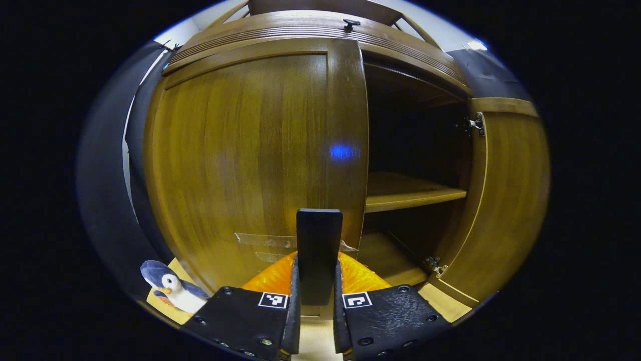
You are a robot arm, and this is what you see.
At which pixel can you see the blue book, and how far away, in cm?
I don't see the blue book anywhere in the frame.

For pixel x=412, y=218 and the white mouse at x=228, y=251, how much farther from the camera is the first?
I can't spot any white mouse.

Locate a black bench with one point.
This photo doesn't show any black bench.

